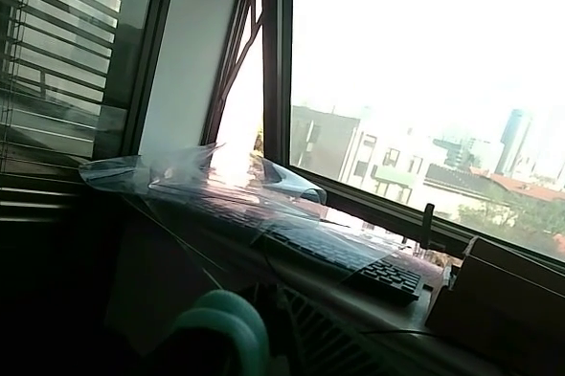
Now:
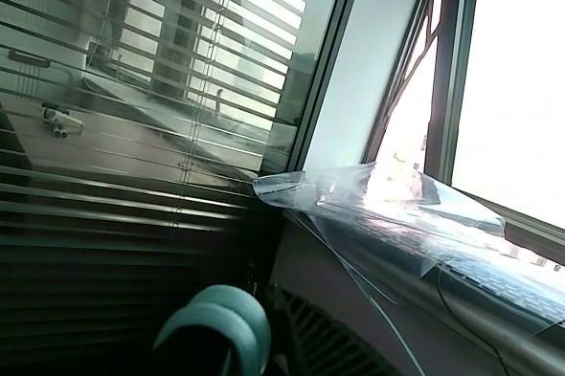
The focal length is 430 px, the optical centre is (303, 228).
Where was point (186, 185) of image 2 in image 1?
[4, 175]
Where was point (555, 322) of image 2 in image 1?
[356, 271]
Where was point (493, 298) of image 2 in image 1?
[310, 256]
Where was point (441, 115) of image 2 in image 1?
[273, 99]
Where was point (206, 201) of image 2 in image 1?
[30, 191]
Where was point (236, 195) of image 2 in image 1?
[66, 183]
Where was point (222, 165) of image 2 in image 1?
[48, 153]
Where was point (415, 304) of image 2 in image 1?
[248, 271]
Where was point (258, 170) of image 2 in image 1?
[90, 156]
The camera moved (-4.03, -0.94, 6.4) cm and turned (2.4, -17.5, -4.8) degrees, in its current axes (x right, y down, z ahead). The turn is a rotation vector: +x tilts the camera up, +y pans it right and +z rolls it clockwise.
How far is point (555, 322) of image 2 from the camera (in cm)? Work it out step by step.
Same point in image 1: (356, 271)
Lens distortion: small
With the camera's turn undone = (356, 271) rotated by (-2.4, 17.5, 4.8) degrees = (495, 305)
Shift in x = 495 - 555 = -60 px
Pixels from centre = 495 - 303 = 192 px
Depth = (focal length * move right - pixels from centre * move ahead) / shift = (430 * (-4.03) - 192 * 6.4) / (-60) = (-1732.9 - 1228.8) / (-60) = -2961.7 / (-60) = 49.4 cm
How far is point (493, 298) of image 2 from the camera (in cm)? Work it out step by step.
Same point in image 1: (310, 256)
Lens distortion: small
With the camera's turn undone = (310, 256) rotated by (-2.4, 17.5, 4.8) degrees = (443, 283)
Shift in x = 443 - 493 = -50 px
Pixels from centre = 443 - 303 = 140 px
Depth = (focal length * move right - pixels from centre * move ahead) / shift = (430 * (-4.03) - 140 * 6.4) / (-50) = (-1732.9 - 896) / (-50) = -2628.9 / (-50) = 52.6 cm
